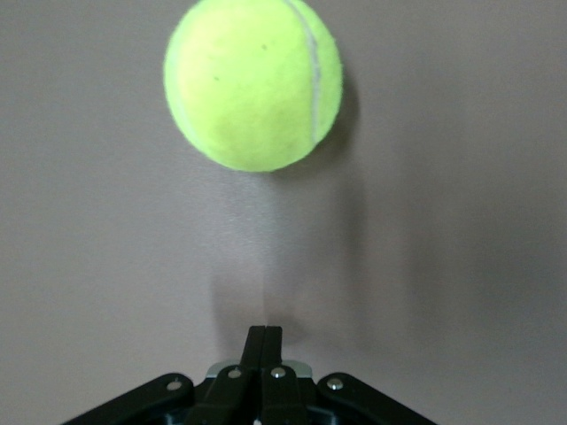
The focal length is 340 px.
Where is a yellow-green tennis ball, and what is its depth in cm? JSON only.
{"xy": [252, 70], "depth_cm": 10.4}
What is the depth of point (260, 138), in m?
0.116
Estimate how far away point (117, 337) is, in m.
0.168
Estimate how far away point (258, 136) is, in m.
0.116
